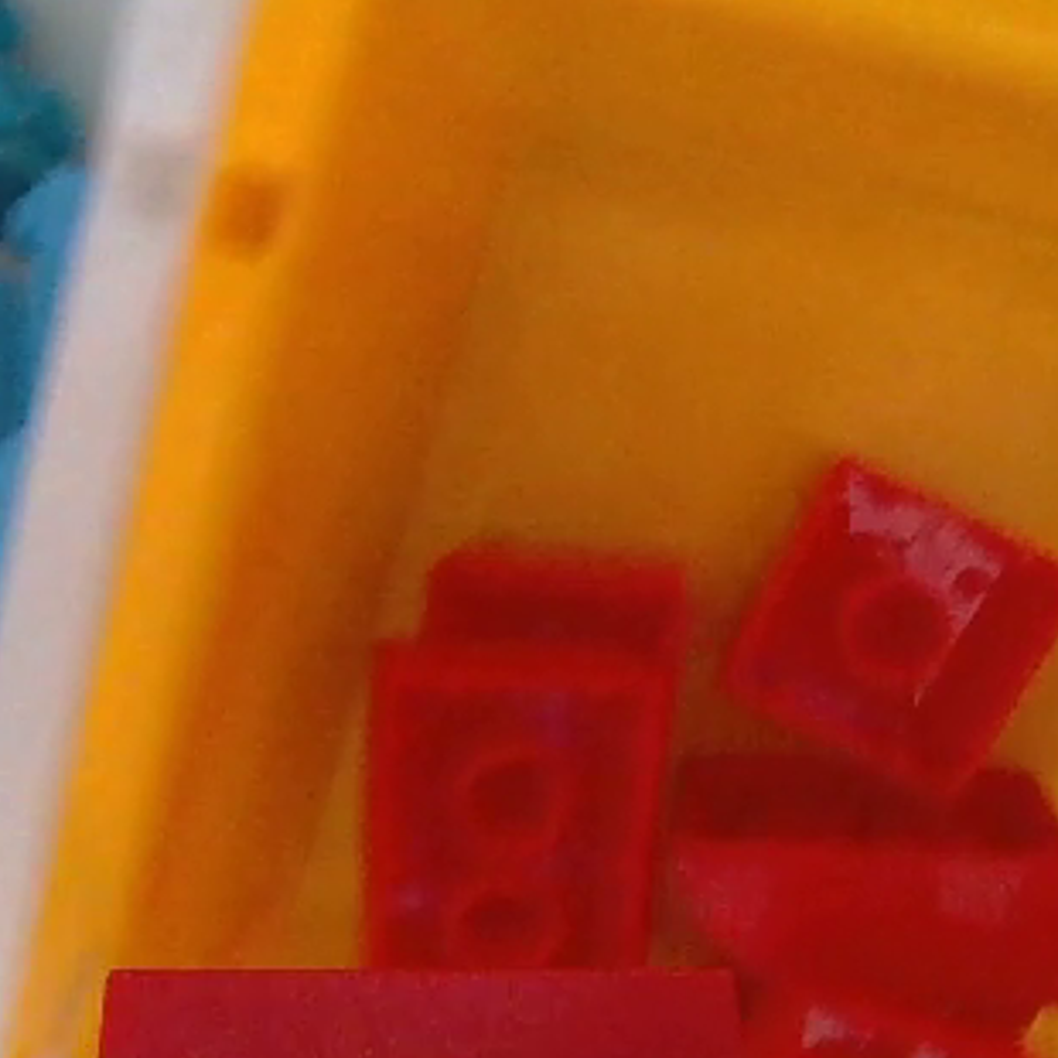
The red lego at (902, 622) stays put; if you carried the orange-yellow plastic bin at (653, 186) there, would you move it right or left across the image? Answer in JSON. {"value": "right"}
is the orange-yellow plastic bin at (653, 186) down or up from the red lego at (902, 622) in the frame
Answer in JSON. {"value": "up"}
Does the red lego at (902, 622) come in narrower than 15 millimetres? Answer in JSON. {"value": false}
